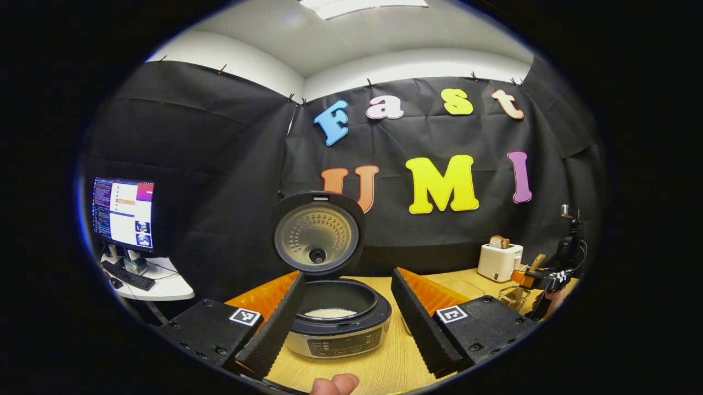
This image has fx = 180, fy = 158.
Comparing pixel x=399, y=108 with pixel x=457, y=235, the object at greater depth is pixel x=399, y=108.
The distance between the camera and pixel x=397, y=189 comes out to 30.7 inches.
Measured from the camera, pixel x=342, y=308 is 13.6 inches away.
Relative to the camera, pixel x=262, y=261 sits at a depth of 32.7 inches.
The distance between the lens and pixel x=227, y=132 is 27.6 inches.
